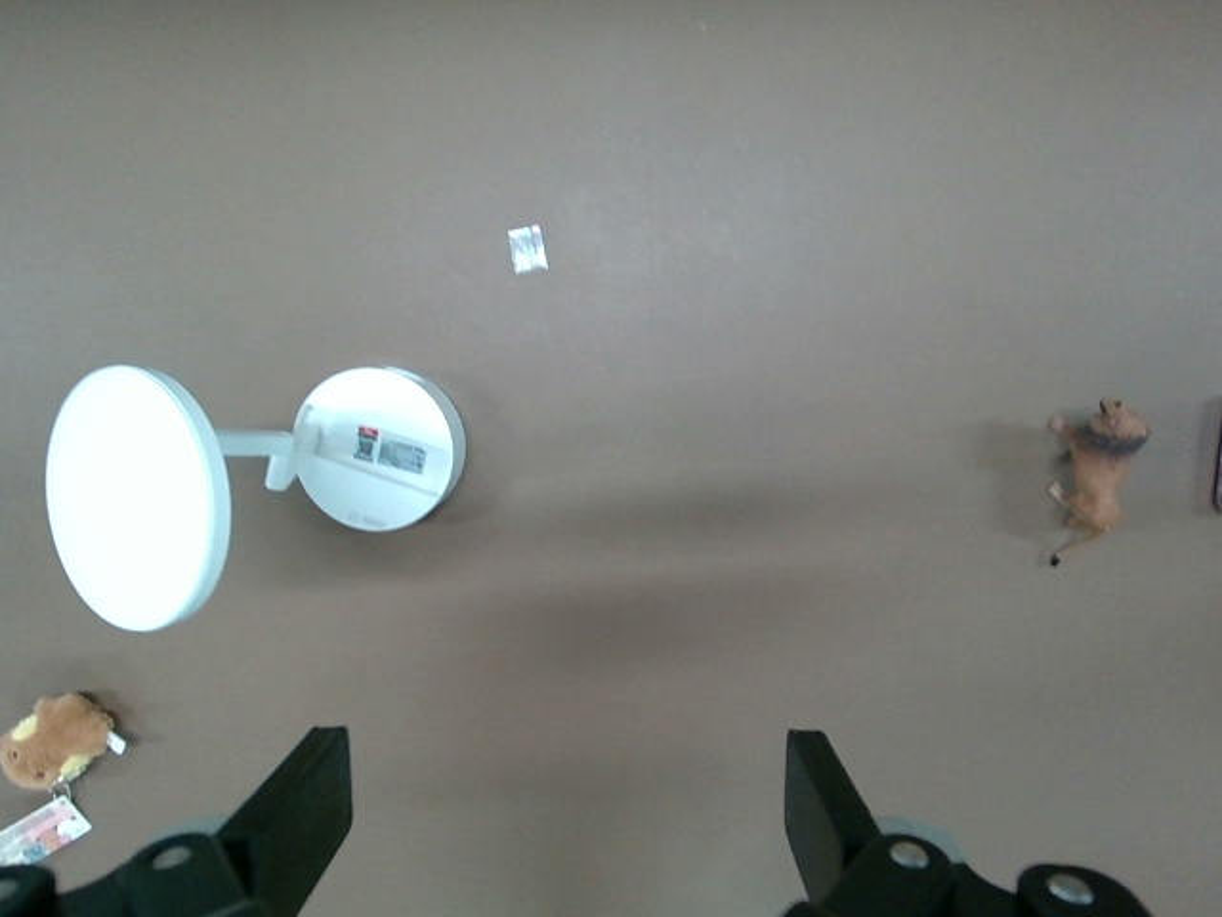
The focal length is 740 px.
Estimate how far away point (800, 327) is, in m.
0.536
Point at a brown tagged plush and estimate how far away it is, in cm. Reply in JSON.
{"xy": [58, 736], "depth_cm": 57.0}
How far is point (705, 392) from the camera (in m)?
0.545
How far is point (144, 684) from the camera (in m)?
0.594
